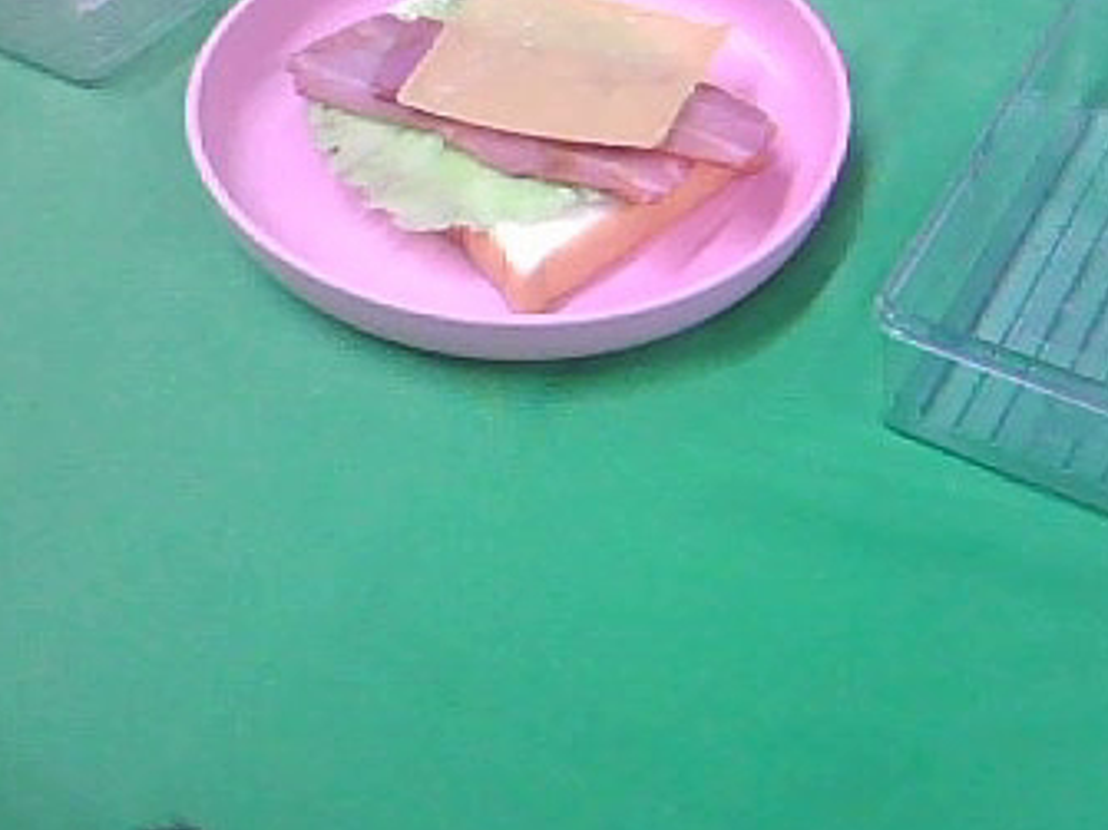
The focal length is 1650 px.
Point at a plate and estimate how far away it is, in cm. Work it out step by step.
Pixel: (368, 272)
Endpoints: (190, 132), (848, 132)
Size in the image = 848 - 190 = 658 px
True size ≈ 20.0 cm
Distance from the camera = focal length * true size / size in the image = 1650 * 20.0 / 658 = 50.2 cm
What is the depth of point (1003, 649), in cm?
42.2
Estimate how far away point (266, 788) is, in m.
0.389
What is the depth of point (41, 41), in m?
0.561
